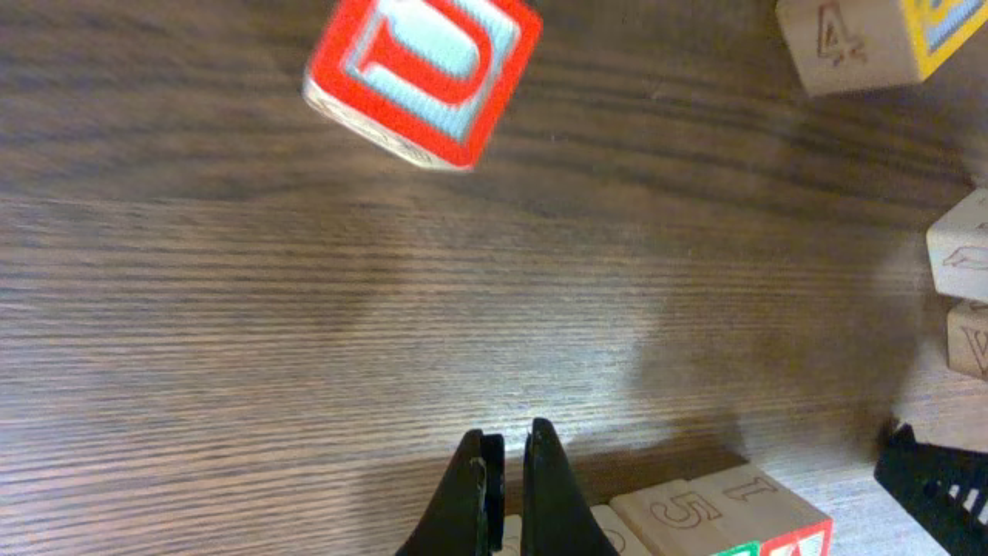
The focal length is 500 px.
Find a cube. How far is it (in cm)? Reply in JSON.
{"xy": [959, 232], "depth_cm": 17.6}
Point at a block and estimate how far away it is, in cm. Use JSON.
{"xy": [420, 61], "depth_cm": 8.2}
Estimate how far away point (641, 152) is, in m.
0.135
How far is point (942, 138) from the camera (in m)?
0.179
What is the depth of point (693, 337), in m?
0.156
